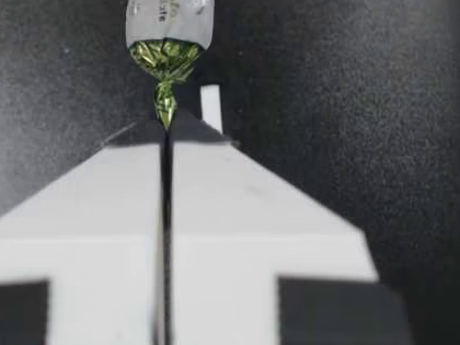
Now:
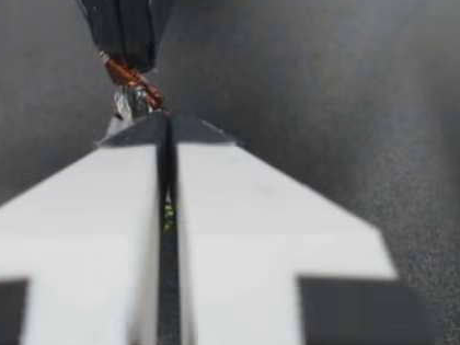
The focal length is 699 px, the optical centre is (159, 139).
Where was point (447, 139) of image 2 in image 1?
out of view
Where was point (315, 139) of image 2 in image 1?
out of view
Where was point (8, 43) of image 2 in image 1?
out of view
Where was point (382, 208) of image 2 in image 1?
[374, 25]
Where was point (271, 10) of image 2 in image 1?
out of view
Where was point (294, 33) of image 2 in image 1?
out of view
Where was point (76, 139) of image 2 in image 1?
out of view
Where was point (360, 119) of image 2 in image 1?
out of view
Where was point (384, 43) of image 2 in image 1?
out of view
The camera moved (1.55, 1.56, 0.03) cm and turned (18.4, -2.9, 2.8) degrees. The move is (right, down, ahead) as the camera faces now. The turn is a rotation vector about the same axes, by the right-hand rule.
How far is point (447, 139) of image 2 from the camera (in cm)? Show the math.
In image 1: out of view, so can't triangulate
Estimated depth ≈ 36.9 cm
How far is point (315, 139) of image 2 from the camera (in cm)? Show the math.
In image 1: out of view, so can't triangulate
Estimated depth ≈ 38.1 cm
